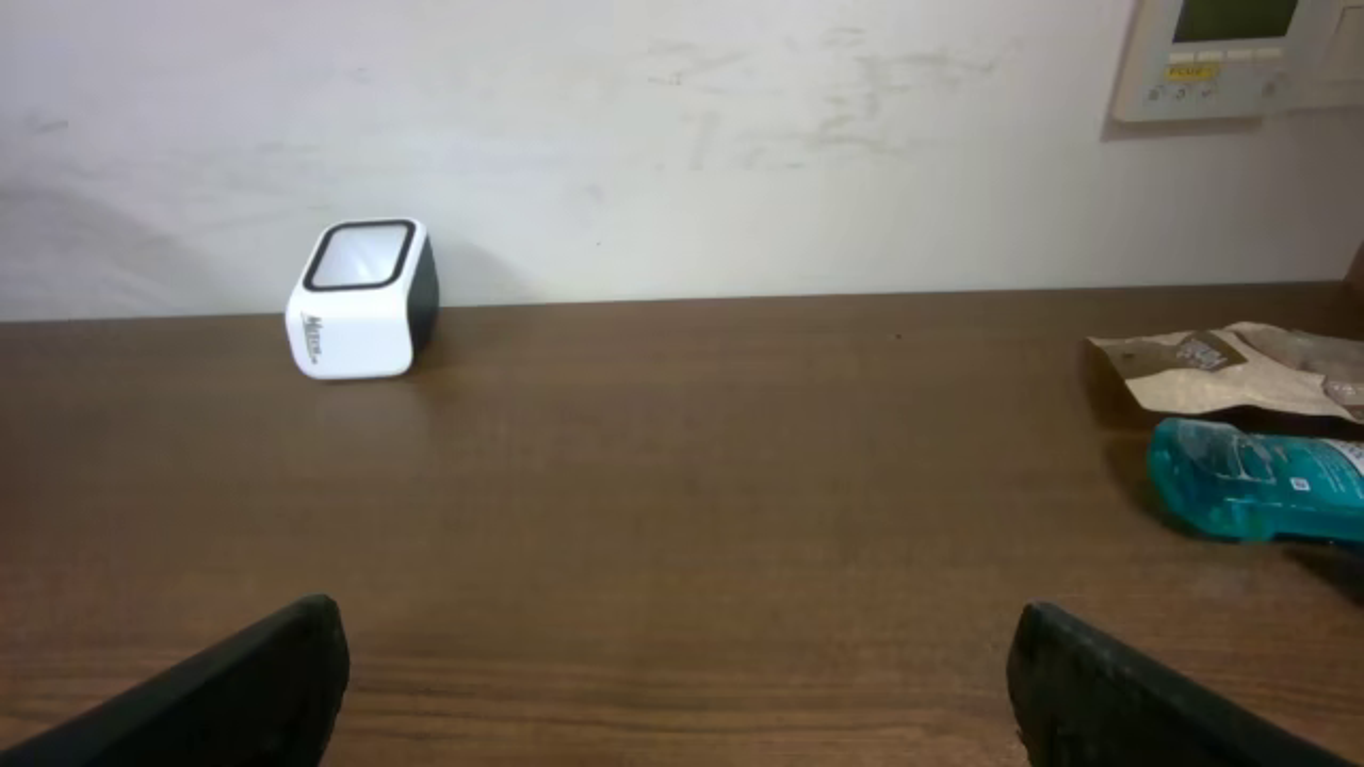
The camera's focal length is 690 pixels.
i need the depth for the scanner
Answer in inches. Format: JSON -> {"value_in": 19.7}
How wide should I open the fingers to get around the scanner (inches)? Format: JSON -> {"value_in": 4.3}
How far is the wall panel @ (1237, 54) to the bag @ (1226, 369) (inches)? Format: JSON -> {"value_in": 11.0}
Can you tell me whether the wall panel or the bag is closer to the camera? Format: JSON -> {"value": "bag"}
